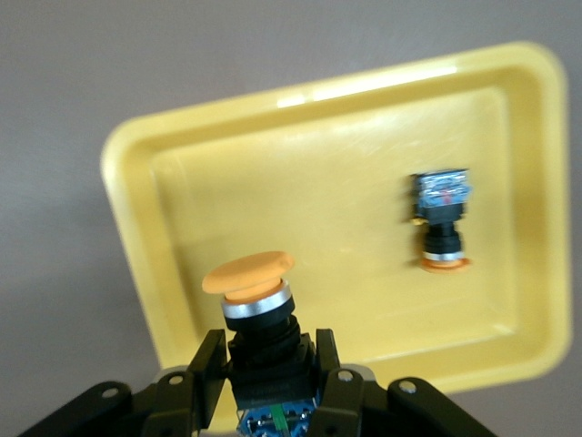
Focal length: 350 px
How far does the camera sit from the point at 556,135 in cm? Round it. Say it as you would aloud.
Answer: Twenty-five centimetres
How far does the camera sit from the yellow-capped button at 259,314 in cm? Round it. Say it as you would aloud.
Answer: Thirteen centimetres
How far does the camera sit from the point at 128,126 in cm? Round it. Say it as you would aloud.
Answer: Twenty-four centimetres
